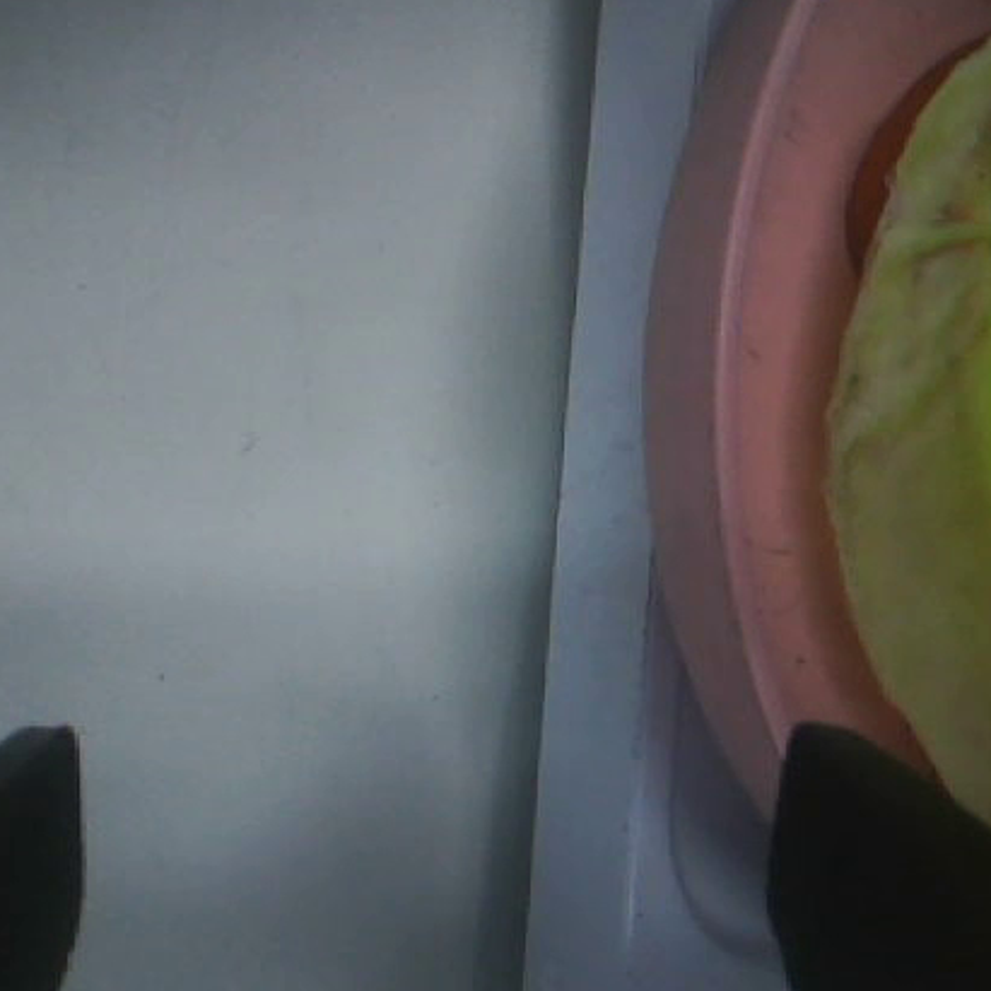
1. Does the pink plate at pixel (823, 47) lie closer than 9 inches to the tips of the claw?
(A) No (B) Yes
(B) Yes
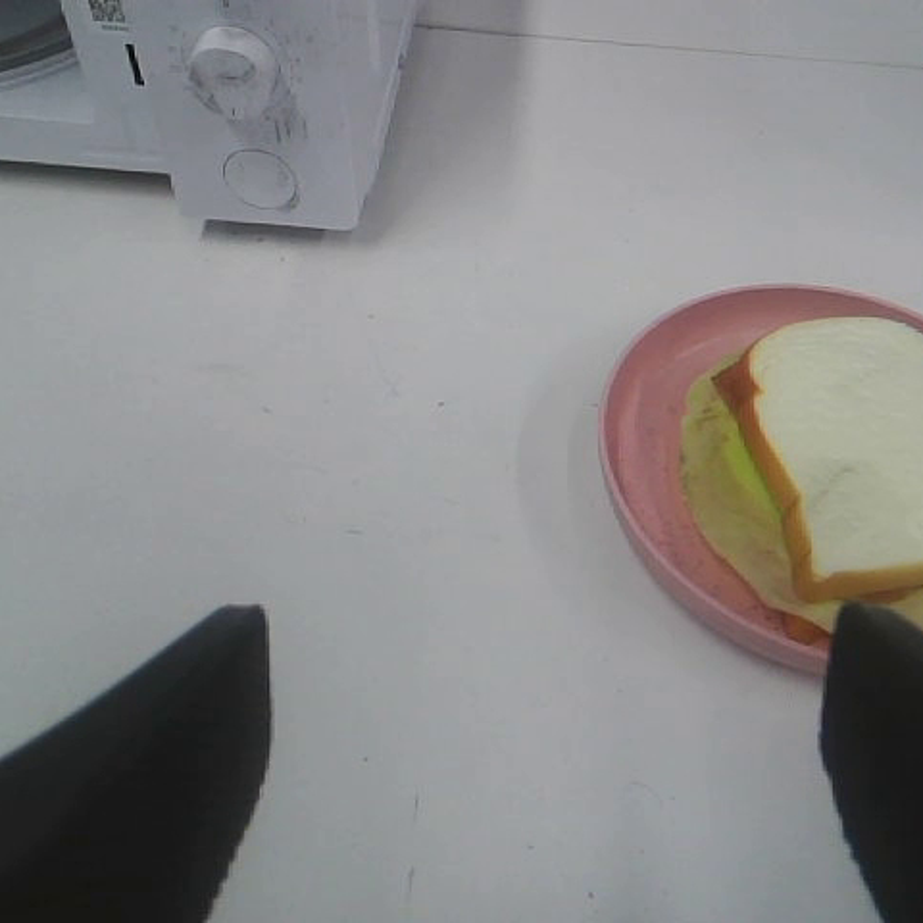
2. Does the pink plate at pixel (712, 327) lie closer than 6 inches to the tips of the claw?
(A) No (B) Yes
(A) No
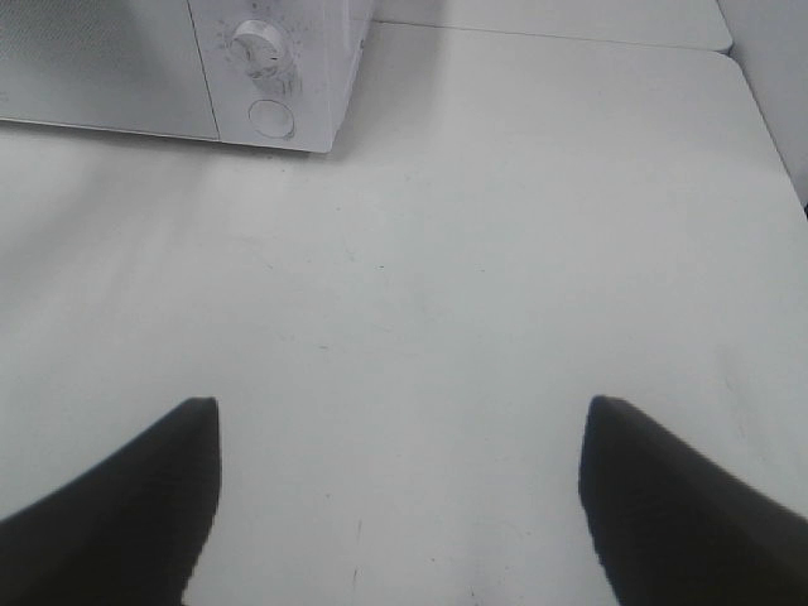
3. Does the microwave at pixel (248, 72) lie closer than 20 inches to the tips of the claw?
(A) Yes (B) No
(A) Yes
